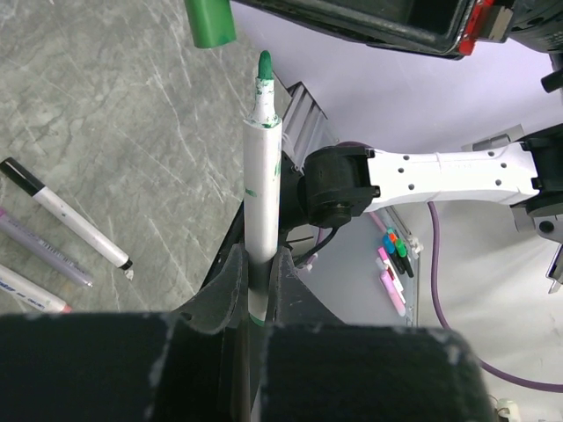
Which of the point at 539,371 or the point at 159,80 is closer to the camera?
the point at 159,80

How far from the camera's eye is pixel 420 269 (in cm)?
93.6

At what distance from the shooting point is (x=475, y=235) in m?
0.938

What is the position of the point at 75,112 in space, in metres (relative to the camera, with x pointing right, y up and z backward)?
(-0.184, 0.090, -0.306)

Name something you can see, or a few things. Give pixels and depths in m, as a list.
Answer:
- white pen (262, 176): 0.110 m
- green pen cap (211, 22): 0.091 m

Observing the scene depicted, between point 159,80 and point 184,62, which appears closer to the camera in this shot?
point 159,80

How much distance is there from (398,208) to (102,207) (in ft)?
2.435

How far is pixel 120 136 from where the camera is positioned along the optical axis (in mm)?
336

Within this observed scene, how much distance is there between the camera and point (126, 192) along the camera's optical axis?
1.069ft

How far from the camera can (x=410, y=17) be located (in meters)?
0.105

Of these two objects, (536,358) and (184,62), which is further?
(536,358)

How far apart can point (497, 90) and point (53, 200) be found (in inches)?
25.91

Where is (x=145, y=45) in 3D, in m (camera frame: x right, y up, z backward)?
(-0.153, 0.191, -0.388)

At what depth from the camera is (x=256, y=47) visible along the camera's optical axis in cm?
60.5

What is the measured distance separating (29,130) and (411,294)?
775 millimetres

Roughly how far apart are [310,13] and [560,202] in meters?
0.419

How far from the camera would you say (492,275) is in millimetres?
1033

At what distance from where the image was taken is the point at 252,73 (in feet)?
1.770
